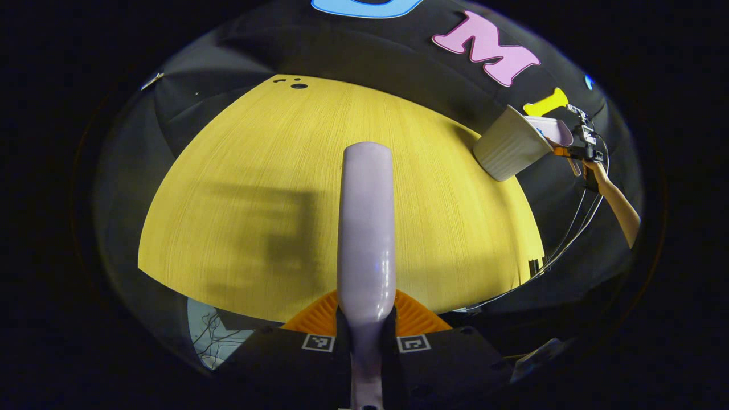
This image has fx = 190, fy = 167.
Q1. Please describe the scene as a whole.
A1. A gripper with orange fingers holds a smooth, pale lavender object upright in front of a yellow, wood-grained table. At the right edge of the table, a second gripping device, with a person's arm beside it, is next to a tipped, pale container. The surroundings are dark, with a large pink letter M and part of a blue shape visible beyond the table.

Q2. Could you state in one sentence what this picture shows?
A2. The picture shows a wide-angle view from a gripper holding a pale lavender object over a yellow wood-grained table, with a pale container and another gripping device at the right.

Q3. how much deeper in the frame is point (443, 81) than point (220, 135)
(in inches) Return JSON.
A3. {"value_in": 7.5}

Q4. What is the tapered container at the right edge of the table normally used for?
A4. It is normally used for holding a drink or other contents.

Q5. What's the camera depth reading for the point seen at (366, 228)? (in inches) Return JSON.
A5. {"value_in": 4.4}

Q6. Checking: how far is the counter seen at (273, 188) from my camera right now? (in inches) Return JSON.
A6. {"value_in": 10.1}

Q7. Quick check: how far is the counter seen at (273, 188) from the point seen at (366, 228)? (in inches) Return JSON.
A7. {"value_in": 8.1}

